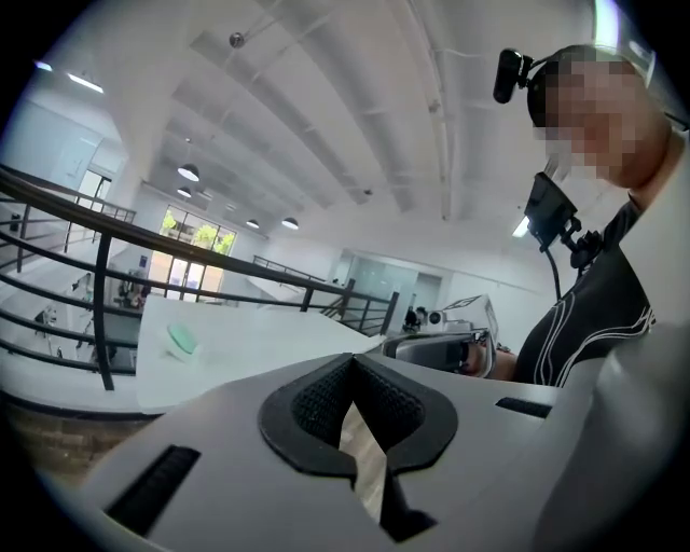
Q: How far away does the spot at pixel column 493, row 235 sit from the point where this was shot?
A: Around 3.17 m.
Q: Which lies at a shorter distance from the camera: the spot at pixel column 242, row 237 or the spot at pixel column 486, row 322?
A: The spot at pixel column 486, row 322.
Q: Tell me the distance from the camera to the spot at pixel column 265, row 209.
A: Around 6.66 m.
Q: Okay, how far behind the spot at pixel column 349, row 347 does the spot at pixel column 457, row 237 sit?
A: Around 2.71 m.
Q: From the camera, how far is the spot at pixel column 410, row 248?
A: Around 4.23 m.
